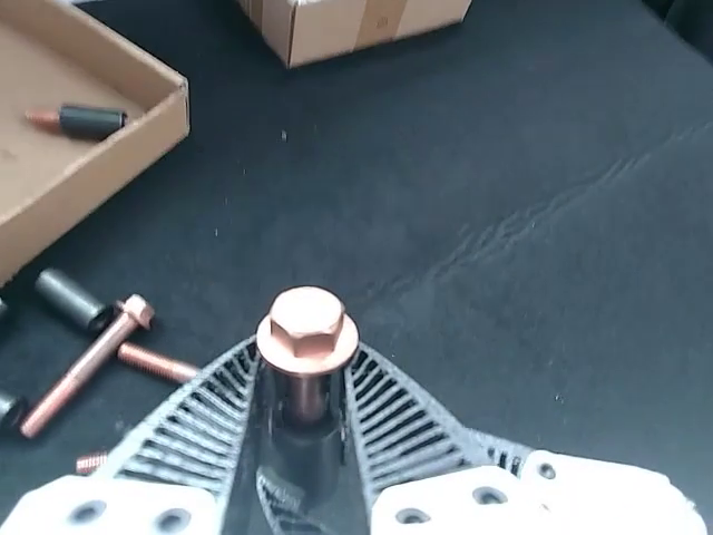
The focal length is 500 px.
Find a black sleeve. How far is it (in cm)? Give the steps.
Location: (70, 300)
Endpoints: (37, 277), (106, 322)
Apparent size = √((106 − 37)² + (322 − 277)²) = 82 px
Actual size ≈ 3.7 cm
Depth = focal length × actual size / apparent size = 500 × 3.7 / 82 = 22.6 cm
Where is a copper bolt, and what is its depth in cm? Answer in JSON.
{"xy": [306, 328], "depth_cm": 10.9}
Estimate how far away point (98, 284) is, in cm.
25.2
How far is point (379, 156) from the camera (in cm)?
33.9
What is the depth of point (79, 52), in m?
0.304
